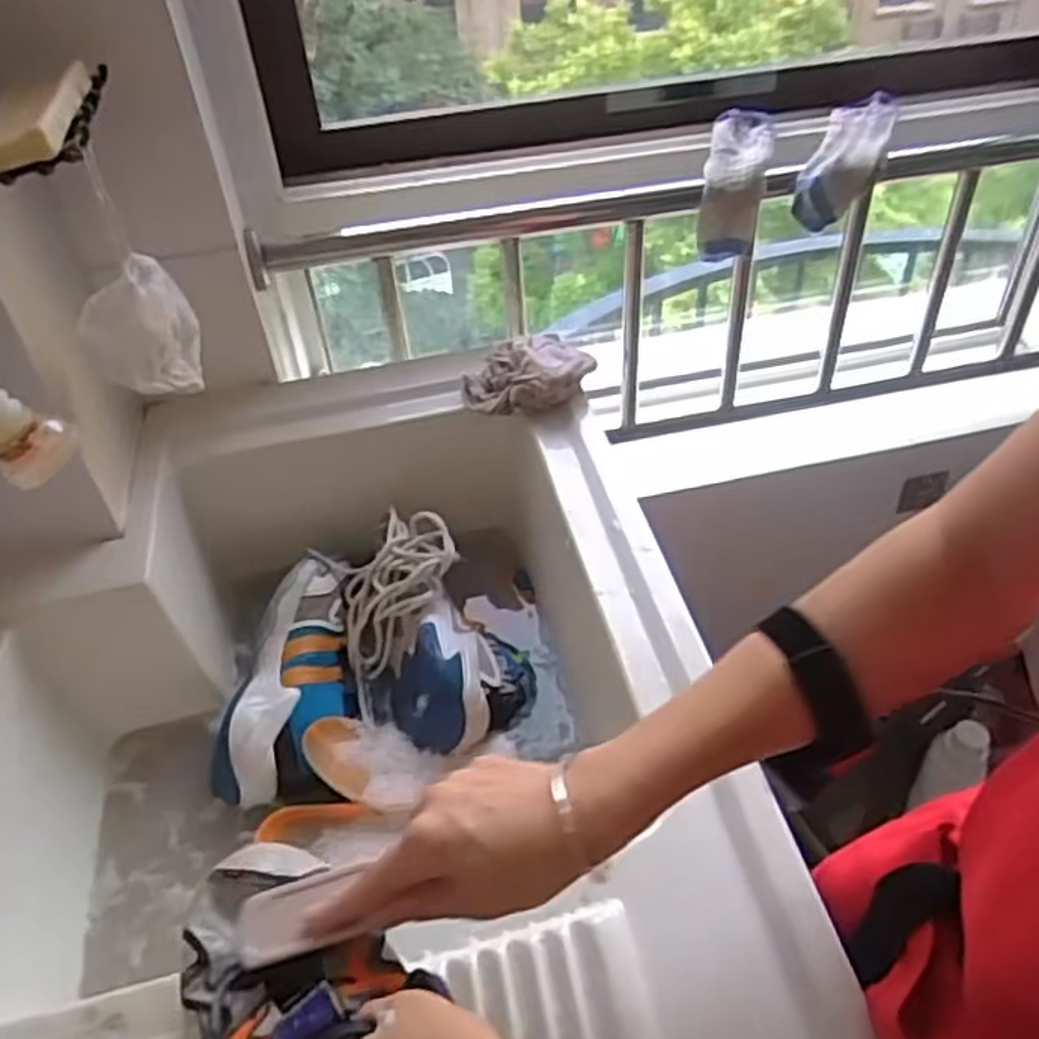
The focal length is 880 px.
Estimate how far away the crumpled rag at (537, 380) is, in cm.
87.5
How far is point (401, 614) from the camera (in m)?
0.756
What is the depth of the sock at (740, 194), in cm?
100.5
